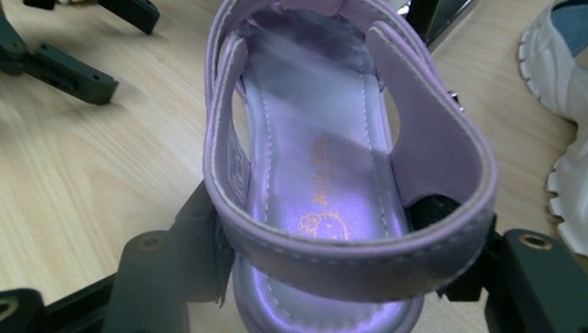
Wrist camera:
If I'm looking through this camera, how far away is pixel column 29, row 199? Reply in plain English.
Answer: About 15.3 centimetres.
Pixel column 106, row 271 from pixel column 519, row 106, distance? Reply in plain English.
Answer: Roughly 24.0 centimetres in a straight line.
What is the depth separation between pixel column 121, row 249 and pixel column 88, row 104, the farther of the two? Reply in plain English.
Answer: The gap is 5.6 centimetres.
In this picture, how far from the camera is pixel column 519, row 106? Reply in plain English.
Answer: 18.1 centimetres from the camera.
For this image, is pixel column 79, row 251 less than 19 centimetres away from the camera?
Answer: Yes
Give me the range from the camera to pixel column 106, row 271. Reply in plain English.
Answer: Its depth is about 13.0 centimetres.
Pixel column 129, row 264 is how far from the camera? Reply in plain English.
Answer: Approximately 6.0 centimetres.
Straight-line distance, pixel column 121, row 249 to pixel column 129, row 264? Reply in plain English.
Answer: Close to 9.1 centimetres.
